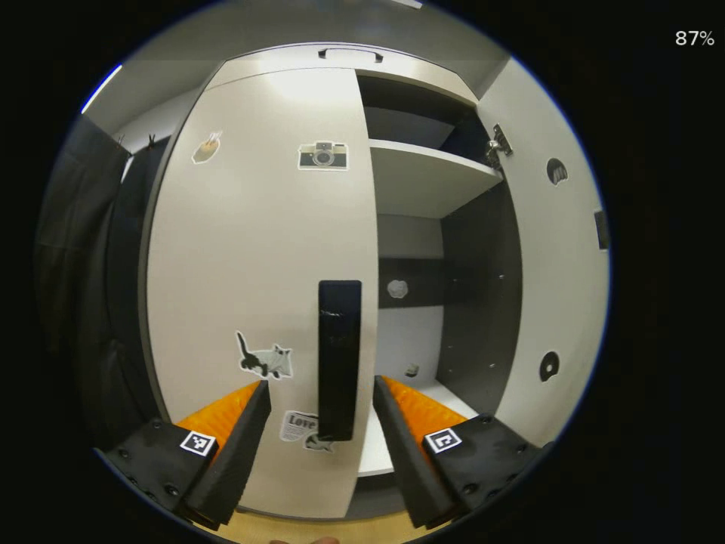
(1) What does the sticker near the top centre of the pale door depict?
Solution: The sticker depicts a camera.
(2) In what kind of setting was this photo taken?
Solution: Indoors, facing a cabinet.
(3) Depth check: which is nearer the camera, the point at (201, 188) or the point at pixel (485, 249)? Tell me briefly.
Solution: The point at (201, 188), I think.
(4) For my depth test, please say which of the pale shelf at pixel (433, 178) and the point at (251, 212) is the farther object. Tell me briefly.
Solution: The more distant is the pale shelf at pixel (433, 178).
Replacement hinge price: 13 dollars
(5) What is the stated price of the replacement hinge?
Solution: The replacement hinge is priced at 13 dollars.
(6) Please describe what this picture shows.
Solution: A fisheye view shows a two-fingered gripper with orange parts in front of a pale, sticker-decorated cabinet that stands partly open, revealing shelves inside.
